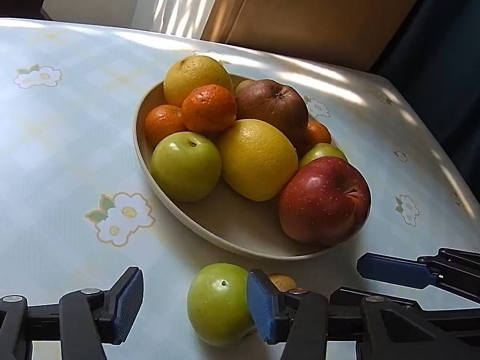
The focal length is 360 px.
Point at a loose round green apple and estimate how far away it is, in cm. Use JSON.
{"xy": [221, 305], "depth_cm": 17.8}
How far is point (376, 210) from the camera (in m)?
0.325
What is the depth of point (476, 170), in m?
0.479
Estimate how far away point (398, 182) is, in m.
0.369
